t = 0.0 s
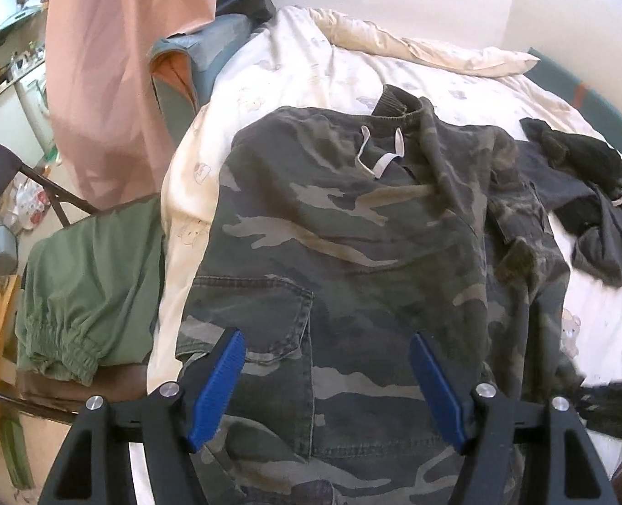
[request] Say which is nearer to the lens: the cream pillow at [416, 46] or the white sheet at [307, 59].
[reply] white sheet
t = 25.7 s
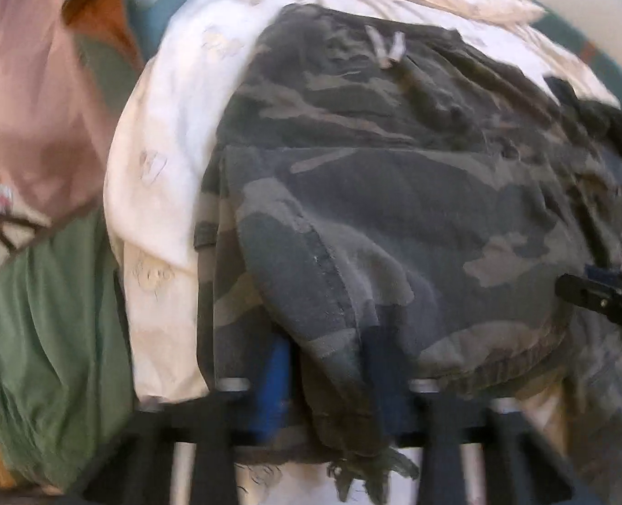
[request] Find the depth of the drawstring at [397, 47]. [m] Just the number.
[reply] 0.301
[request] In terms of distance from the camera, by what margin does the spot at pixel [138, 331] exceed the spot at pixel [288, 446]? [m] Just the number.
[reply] 0.080
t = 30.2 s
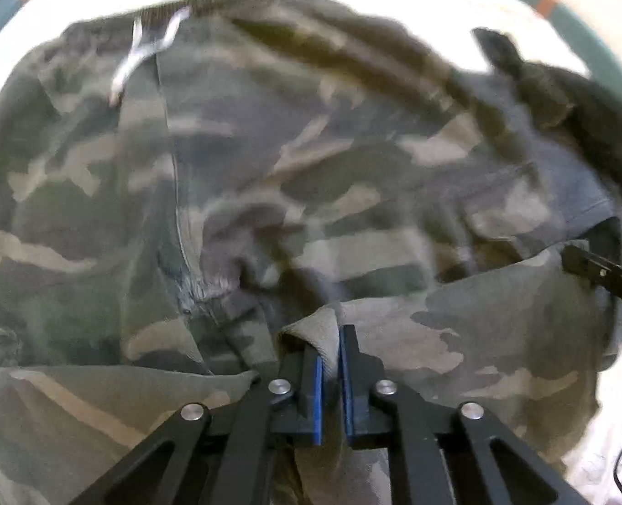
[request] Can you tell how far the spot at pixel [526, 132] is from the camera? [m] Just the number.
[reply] 0.208
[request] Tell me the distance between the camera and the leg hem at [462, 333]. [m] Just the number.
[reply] 0.156
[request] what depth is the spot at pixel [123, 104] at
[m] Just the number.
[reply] 0.155
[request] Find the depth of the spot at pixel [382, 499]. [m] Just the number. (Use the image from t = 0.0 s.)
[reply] 0.144
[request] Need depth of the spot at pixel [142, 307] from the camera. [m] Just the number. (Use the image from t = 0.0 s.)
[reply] 0.296
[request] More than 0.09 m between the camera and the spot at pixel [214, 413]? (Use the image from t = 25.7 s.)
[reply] No
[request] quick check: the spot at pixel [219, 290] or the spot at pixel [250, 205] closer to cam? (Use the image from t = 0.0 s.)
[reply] spot at pixel [219, 290]
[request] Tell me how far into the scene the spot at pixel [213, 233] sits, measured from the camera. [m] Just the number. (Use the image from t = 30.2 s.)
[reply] 0.151
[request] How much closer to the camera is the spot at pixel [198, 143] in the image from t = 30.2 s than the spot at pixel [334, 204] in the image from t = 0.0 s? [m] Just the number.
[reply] 0.130
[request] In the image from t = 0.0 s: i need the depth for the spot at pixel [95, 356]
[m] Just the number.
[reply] 0.237
